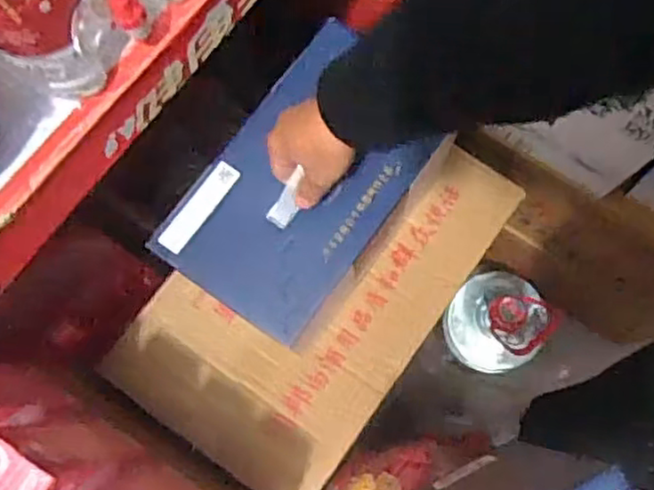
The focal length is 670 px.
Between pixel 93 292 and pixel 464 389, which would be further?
pixel 464 389

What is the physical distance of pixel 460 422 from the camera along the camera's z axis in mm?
889

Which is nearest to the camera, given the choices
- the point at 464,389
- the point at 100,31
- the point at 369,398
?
the point at 100,31

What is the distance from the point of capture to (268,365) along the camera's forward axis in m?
0.784

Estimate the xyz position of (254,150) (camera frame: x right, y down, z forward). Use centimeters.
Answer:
(-6.5, -8.5, 61.9)

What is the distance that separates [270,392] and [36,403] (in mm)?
268

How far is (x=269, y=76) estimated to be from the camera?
3.428 ft

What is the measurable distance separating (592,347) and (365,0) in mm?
697

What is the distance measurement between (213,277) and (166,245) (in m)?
0.050

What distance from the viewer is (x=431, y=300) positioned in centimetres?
80.5

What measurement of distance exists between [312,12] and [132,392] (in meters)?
0.570

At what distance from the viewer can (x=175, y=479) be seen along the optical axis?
0.605 m

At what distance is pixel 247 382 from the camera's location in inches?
30.76

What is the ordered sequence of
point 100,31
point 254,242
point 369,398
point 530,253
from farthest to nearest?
point 530,253 > point 369,398 > point 254,242 > point 100,31

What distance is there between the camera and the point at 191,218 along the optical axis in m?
0.608

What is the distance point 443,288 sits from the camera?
808mm

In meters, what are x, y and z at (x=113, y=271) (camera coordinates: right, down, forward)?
(-0.288, 0.037, 0.938)

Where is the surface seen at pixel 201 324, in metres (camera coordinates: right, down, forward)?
(-0.144, 0.091, 0.789)

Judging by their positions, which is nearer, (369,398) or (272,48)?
(369,398)

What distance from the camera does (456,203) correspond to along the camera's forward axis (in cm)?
81.7

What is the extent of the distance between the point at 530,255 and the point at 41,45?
0.831 metres

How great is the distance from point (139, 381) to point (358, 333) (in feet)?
0.837

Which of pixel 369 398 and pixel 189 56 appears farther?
pixel 369 398
